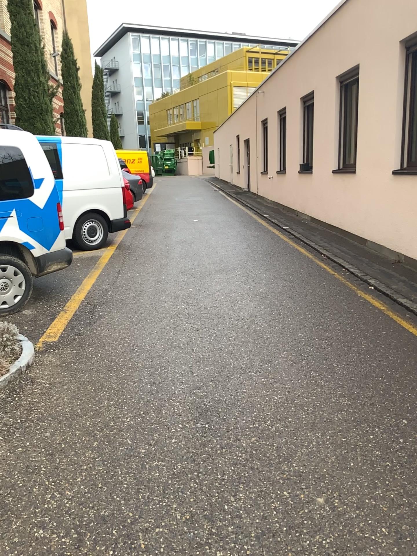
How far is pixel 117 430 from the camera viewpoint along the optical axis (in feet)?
8.77

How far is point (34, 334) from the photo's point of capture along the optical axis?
4074 millimetres

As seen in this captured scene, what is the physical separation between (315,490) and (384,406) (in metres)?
0.96

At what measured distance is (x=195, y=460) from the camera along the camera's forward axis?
2404 mm

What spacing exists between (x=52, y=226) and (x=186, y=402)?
2.85 m

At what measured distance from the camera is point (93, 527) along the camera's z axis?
1.97m

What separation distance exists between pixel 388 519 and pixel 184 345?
2122 millimetres

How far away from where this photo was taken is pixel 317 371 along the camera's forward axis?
11.1 feet

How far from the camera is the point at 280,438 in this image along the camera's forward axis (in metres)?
2.57

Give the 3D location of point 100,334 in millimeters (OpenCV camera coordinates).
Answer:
(-952, 553, 4078)

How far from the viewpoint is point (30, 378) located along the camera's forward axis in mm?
3287

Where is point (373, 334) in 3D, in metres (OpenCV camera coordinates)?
(1.46, 0.55, 4.06)

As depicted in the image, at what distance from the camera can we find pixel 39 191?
16.1ft

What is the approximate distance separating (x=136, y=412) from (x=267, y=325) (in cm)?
178

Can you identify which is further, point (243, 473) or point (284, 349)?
point (284, 349)

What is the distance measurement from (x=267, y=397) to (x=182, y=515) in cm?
112

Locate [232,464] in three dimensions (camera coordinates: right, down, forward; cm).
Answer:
(13, 99, 236)

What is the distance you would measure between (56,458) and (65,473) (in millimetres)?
146

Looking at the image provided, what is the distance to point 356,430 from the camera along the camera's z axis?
265 cm
